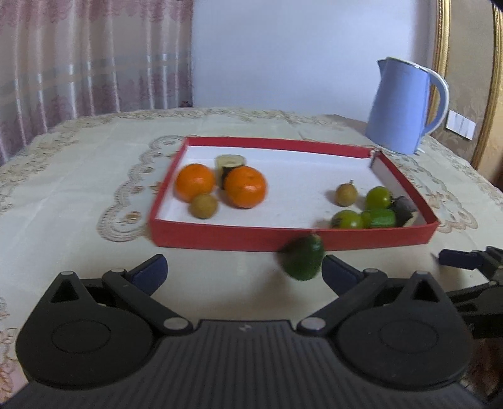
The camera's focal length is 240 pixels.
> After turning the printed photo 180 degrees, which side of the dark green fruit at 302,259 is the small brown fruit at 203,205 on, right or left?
right
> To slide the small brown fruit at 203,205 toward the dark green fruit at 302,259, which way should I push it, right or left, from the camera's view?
right
